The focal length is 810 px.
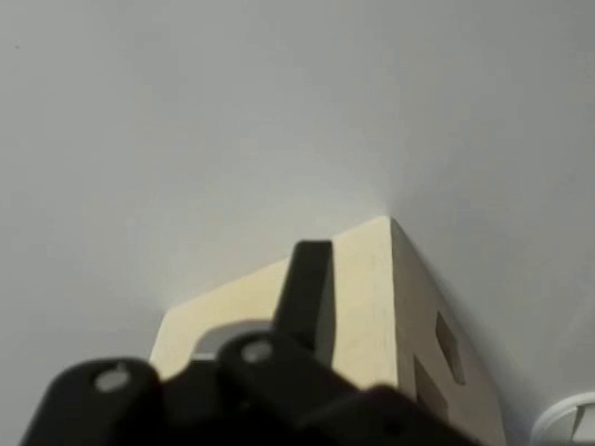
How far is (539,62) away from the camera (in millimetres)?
363

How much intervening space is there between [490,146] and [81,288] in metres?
0.24

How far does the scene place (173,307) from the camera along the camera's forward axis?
0.47 meters

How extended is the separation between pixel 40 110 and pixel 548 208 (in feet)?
0.84

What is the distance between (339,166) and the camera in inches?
15.98

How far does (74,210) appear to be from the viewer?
43.4 cm

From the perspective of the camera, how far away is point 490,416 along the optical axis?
44.9cm

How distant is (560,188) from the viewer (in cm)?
40.3

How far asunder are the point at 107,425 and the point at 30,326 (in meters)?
0.40

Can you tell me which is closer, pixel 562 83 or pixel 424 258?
pixel 562 83

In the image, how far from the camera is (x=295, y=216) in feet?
1.40

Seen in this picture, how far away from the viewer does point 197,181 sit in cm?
41.8

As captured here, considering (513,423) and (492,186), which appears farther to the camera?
(513,423)

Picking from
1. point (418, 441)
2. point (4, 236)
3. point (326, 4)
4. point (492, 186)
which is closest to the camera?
point (418, 441)

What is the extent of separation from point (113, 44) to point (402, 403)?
314 mm

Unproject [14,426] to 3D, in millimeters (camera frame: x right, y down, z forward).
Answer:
(-171, 124, 536)

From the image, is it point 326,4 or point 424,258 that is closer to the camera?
point 326,4

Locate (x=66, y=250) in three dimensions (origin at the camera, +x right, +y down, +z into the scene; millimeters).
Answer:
(-120, 13, 450)

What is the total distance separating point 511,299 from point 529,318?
0.062 ft

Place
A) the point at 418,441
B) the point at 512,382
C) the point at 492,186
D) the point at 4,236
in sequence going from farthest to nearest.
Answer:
the point at 512,382 > the point at 4,236 > the point at 492,186 > the point at 418,441

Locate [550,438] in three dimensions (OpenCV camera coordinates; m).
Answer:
(0.163, 0.140, 0.517)

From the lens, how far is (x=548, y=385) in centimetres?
48.9
